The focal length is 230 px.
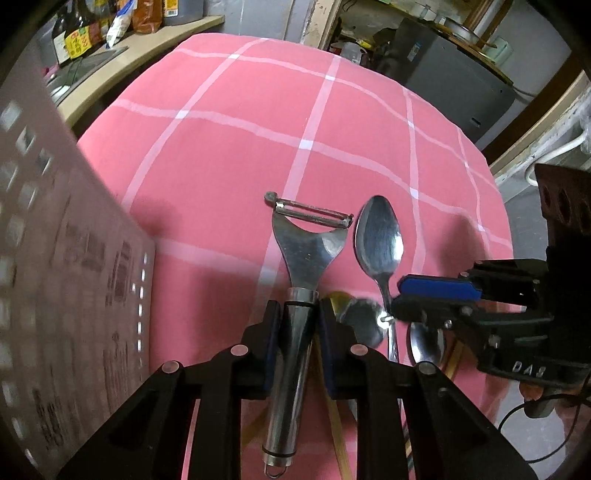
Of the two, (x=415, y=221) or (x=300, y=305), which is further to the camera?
(x=415, y=221)

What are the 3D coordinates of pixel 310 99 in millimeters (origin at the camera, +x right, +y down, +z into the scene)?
(13, -136, 173)

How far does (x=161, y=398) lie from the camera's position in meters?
0.05

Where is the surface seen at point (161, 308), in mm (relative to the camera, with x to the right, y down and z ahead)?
(-77, 34, 109)

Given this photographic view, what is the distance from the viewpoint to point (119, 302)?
0.222 ft

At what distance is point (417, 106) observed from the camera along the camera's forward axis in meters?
0.23

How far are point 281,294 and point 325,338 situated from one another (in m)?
0.05

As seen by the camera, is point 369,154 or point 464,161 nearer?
point 369,154

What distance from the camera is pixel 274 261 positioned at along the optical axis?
13.3cm

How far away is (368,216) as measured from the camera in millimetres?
152

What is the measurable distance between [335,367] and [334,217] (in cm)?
9.6

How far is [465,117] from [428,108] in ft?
2.60

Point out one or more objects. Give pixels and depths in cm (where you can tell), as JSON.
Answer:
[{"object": "steel Y-peeler", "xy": [306, 251], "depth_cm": 13.2}, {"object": "pink checked tablecloth", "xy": [240, 147], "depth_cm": 14.7}, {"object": "perforated white basket", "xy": [74, 295]}, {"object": "large spoon", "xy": [378, 236], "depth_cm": 15.0}]

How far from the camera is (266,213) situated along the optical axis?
0.14 m

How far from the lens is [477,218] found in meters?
0.20

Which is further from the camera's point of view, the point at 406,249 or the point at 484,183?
the point at 484,183

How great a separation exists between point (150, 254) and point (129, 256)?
2.6 cm

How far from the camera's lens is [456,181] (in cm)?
20.5
